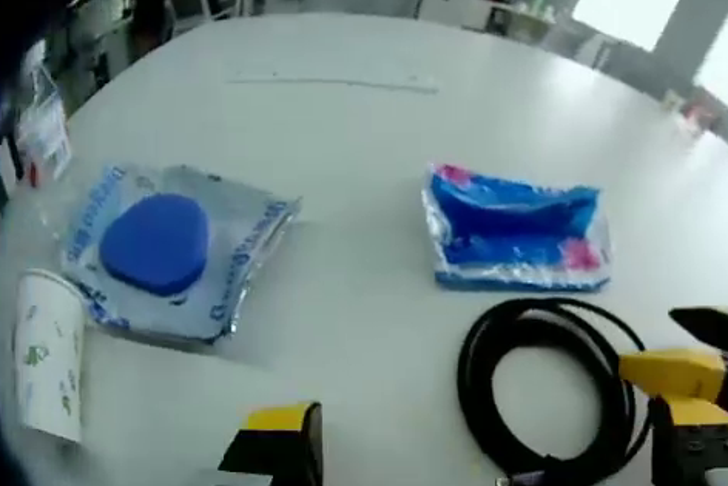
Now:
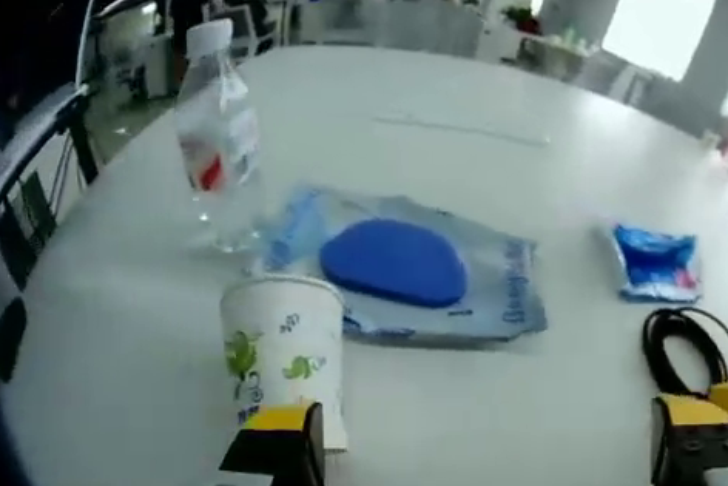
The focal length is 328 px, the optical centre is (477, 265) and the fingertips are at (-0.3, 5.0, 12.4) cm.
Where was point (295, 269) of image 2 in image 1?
[84, 257]
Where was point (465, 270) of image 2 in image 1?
[207, 249]
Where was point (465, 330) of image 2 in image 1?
[166, 326]
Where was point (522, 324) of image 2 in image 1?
[220, 323]
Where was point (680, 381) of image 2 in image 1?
[502, 422]
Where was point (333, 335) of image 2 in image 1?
[60, 326]
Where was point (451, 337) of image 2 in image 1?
[155, 332]
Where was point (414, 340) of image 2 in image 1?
[135, 332]
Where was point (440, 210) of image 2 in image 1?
[212, 175]
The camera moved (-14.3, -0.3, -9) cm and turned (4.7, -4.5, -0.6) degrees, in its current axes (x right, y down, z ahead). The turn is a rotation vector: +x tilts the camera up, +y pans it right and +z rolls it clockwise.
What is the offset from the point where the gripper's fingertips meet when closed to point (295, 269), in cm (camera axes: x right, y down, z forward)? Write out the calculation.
In image 1: (84, 257)
Lens distortion: too large to triangulate
Depth ≈ 21.2 cm
Right of the camera ≈ -13.2 cm
Down from the camera ≈ 0.3 cm
Offset = (right, down, depth) − fingertips = (-13.2, 0.3, 21.2) − (-0.3, 5.0, 12.4) = (-12.9, -4.7, 8.8) cm
Between the fingers? no
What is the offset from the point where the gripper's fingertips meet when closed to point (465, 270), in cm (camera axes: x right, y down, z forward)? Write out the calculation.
In image 1: (207, 249)
Lens distortion: too large to triangulate
Depth ≈ 25.0 cm
Right of the camera = (x − centre x) × depth ÷ focal length = (465 − 477) × 25.0 ÷ 328 = -0.9 cm
Down from the camera = (y − centre y) × depth ÷ focal length = (270 − 265) × 25.0 ÷ 328 = 0.4 cm
Offset = (right, down, depth) − fingertips = (-0.9, 0.4, 25.0) − (-0.3, 5.0, 12.4) = (-0.6, -4.6, 12.6) cm
Between the fingers? no
